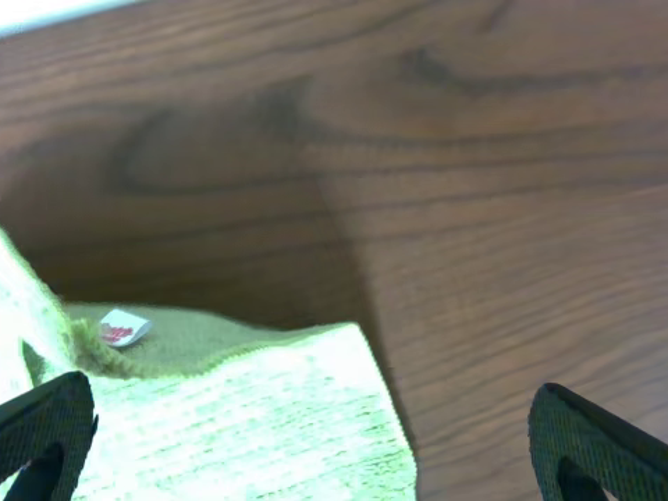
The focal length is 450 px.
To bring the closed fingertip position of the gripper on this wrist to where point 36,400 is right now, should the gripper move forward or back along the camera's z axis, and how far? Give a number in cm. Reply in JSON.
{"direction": "back", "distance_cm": 1.9}

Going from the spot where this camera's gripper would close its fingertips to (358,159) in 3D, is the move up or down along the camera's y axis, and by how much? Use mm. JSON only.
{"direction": "up", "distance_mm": 81}

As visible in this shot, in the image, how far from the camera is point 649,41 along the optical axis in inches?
9.00

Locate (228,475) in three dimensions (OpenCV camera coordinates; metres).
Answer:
(-0.053, 0.113, 0.223)

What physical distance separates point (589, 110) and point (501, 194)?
6.0cm

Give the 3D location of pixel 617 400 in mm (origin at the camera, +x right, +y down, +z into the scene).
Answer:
(135, 71, 221)

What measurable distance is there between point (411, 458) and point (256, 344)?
0.092 meters

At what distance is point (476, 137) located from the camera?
0.229 metres

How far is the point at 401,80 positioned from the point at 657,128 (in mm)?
126

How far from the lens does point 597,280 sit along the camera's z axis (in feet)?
0.735

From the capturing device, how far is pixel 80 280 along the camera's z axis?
9.06 inches

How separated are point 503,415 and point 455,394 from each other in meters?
0.024

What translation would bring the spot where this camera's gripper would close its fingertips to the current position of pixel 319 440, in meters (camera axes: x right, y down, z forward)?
(-0.002, 0.059, 0.128)

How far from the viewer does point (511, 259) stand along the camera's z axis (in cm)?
22.5

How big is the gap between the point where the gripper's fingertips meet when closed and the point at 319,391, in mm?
134

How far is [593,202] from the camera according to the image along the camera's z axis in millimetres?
226

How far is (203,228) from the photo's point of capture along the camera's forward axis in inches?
9.05

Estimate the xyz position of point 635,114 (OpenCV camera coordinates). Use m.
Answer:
(0.147, -0.066, 0.227)

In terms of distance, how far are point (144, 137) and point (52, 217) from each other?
0.066m

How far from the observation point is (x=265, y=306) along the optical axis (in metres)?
0.227

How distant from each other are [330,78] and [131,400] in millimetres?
194

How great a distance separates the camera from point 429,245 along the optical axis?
0.744 feet
